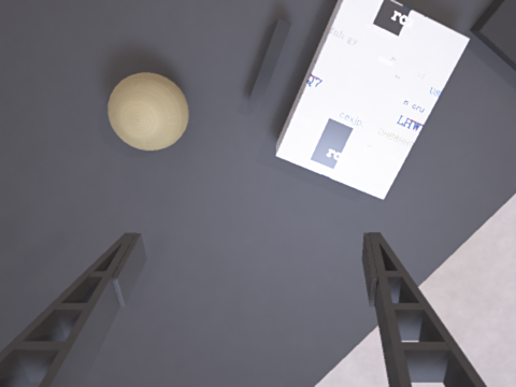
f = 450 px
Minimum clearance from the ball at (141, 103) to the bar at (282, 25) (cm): 5 cm
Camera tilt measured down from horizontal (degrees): 68°
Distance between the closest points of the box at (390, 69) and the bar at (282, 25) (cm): 3 cm
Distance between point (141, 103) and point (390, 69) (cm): 21 cm
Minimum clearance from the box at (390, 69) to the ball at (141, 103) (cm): 8 cm
